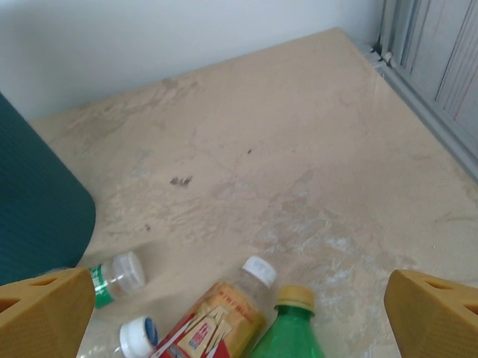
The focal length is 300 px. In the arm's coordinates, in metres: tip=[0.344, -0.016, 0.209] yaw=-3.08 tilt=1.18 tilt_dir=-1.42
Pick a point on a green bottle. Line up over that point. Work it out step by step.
Green bottle: at (289, 337)
Going straight down, the gripper lands: below the image
Error right in the image ≈ 0.005 m
Error up in the image ≈ 0.014 m
Image right, in the arm's axes = (cos(yaw), sin(yaw)) = (cos(-3.08), sin(-3.08)) = (-0.998, -0.062)
Image up, in the arm's axes = (-sin(yaw), cos(yaw)) = (0.062, -0.998)
Move = error right * image right + error up * image up = 0.005 * (-0.998, -0.062) + 0.014 * (0.062, -0.998) = (-0.004, -0.014) m
Goal = tip + move = (0.344, -0.016) + (-0.004, -0.014) = (0.340, -0.030) m
Length of the move = sqrt((-0.004)^2 + (-0.014)^2) = 0.015 m
Lined up to begin with (within 0.02 m)? 0.015 < 0.02, so yes
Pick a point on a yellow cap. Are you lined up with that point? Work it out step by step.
Yellow cap: at (297, 296)
Going straight down, the gripper lands: below the image
Error right in the image ≈ 0.014 m
Error up in the image ≈ 0.043 m
Image right, in the arm's axes = (cos(yaw), sin(yaw)) = (cos(-3.08), sin(-3.08)) = (-0.998, -0.062)
Image up, in the arm's axes = (-sin(yaw), cos(yaw)) = (0.062, -0.998)
Move = error right * image right + error up * image up = 0.014 * (-0.998, -0.062) + 0.043 * (0.062, -0.998) = (-0.011, -0.044) m
Goal = tip + move = (0.344, -0.016) + (-0.011, -0.044) = (0.333, -0.060) m
Length of the move = sqrt((-0.011)^2 + (-0.044)^2) = 0.045 m
Lined up (within 0.02 m)? 0.045 >= 0.02, so no
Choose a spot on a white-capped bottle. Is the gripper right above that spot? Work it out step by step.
White-capped bottle: at (118, 276)
Going straight down, the gripper lands: below the image
Error right in the image ≈ -0.157 m
Error up in the image ≈ 0.076 m
Image right, in the arm's axes = (cos(yaw), sin(yaw)) = (cos(-3.08), sin(-3.08)) = (-0.998, -0.062)
Image up, in the arm's axes = (-sin(yaw), cos(yaw)) = (0.062, -0.998)
Move = error right * image right + error up * image up = -0.157 * (-0.998, -0.062) + 0.076 * (0.062, -0.998) = (0.161, -0.066) m
Goal = tip + move = (0.344, -0.016) + (0.161, -0.066) = (0.505, -0.082) m
Length of the move = sqrt(0.161^2 + (-0.066)^2) = 0.174 m
Lined up (within 0.02 m)? 0.174 >= 0.02, so no
